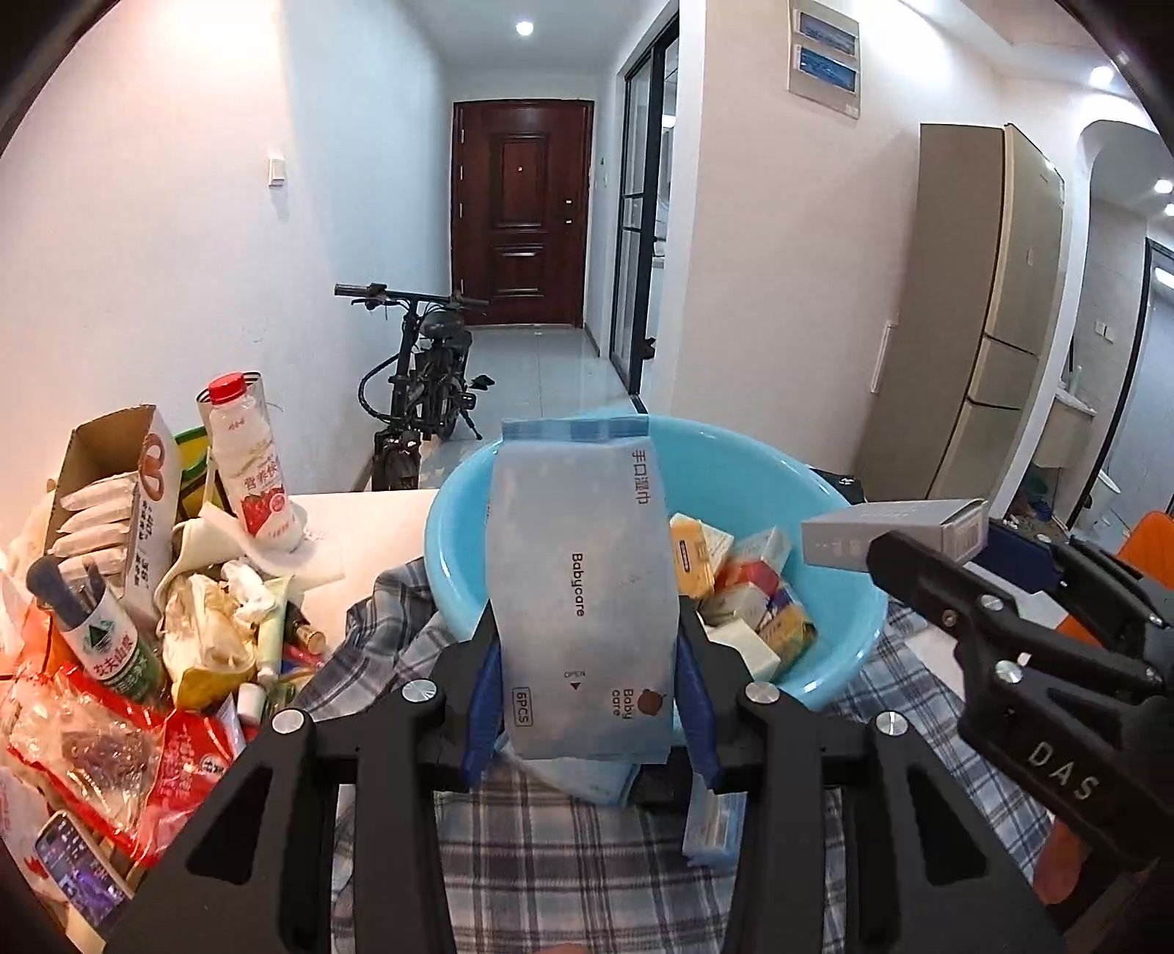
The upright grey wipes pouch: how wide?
44 mm.
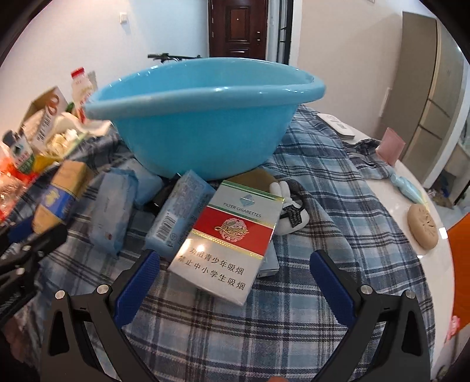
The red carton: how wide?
54 mm.
